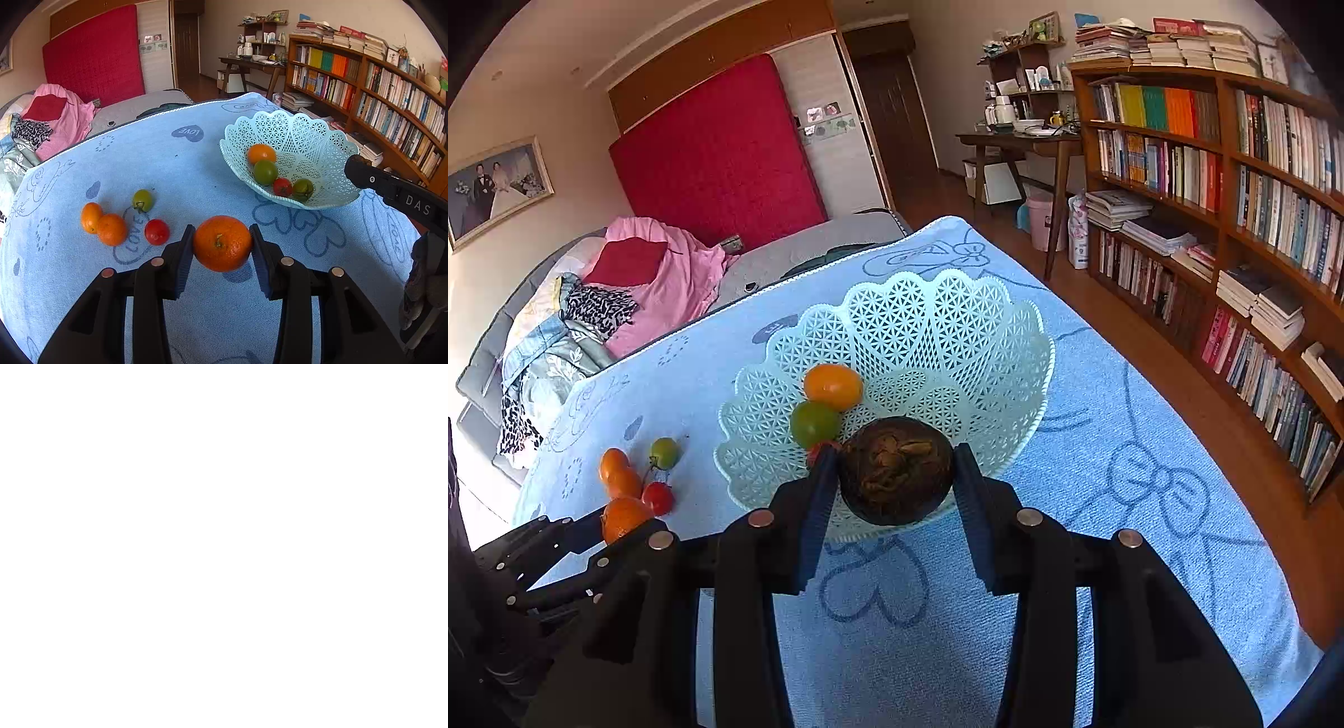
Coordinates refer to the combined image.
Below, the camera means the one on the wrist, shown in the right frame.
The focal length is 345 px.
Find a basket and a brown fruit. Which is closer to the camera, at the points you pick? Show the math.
Basket: at (1008, 359), depth ≈ 21.0 cm
Brown fruit: at (896, 471), depth ≈ 10.4 cm
Comparison: 10.4 < 21.0
Closer: brown fruit
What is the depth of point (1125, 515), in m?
0.142
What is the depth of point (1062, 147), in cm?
119.4
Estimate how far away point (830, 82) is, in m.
2.308
